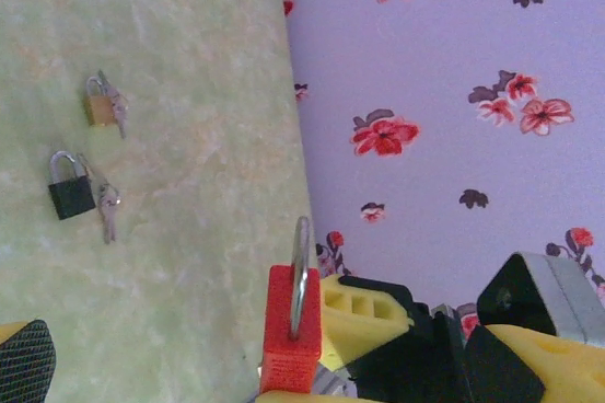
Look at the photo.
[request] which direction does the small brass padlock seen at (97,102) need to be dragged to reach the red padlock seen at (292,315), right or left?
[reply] Right.
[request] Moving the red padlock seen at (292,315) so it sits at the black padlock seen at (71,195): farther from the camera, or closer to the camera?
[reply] Farther.
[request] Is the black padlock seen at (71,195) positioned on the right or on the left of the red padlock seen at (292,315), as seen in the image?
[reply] Left.
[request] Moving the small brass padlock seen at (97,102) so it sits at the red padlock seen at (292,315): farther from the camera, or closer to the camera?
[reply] Closer.
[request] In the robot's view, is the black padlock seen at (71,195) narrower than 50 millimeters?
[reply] Yes.
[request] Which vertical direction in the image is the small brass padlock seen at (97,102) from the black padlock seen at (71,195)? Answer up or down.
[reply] Up.
